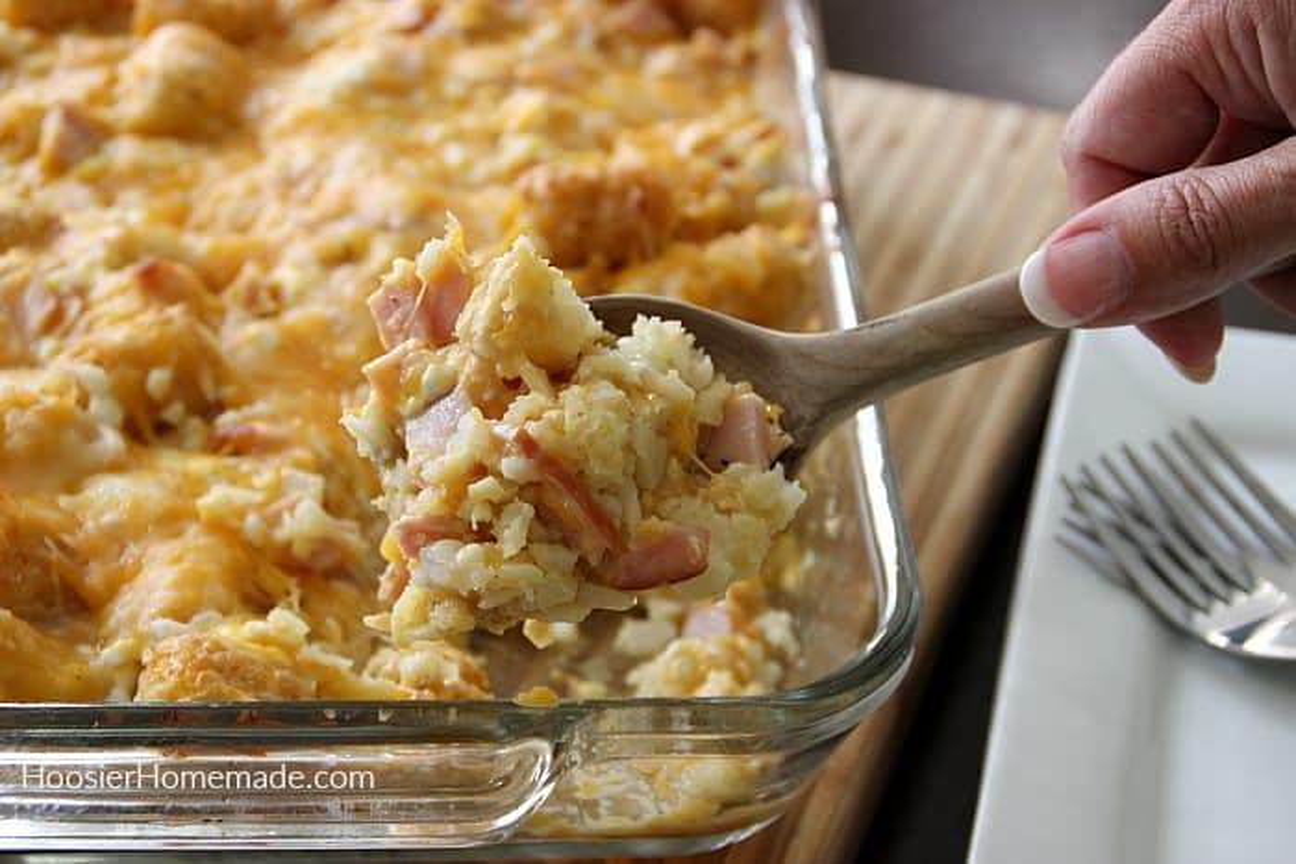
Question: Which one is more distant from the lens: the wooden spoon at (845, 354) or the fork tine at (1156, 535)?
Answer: The fork tine

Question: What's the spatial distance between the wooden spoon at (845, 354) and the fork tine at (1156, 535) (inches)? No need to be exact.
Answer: 4 inches

